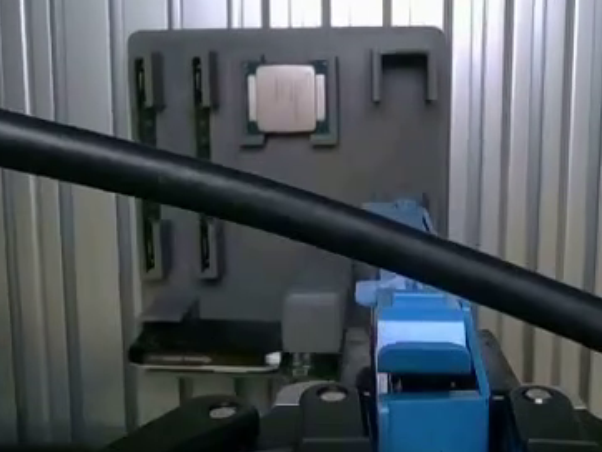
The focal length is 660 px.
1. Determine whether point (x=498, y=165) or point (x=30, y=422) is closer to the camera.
point (x=498, y=165)
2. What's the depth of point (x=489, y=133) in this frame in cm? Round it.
42 cm
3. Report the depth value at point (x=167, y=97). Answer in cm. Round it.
43 cm
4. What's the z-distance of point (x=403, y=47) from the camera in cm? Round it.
41 cm
